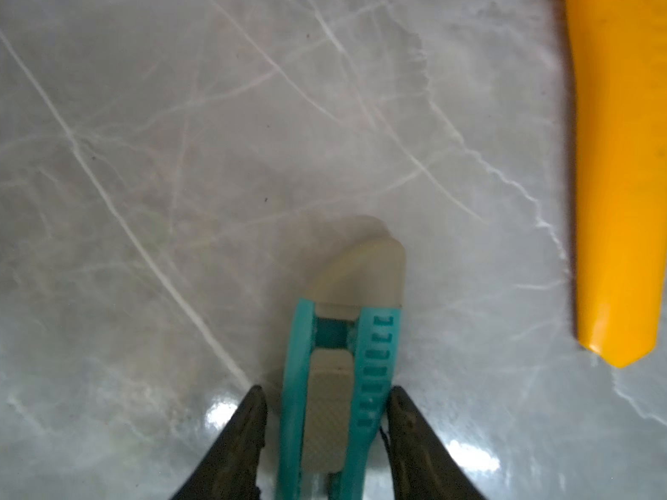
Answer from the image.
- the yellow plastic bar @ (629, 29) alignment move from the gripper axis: 9.0cm to the right; 10.3cm up.
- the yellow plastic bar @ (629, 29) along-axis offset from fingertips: 3.9cm.
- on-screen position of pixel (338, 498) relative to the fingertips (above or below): Below.
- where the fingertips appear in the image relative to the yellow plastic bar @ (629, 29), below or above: Below.
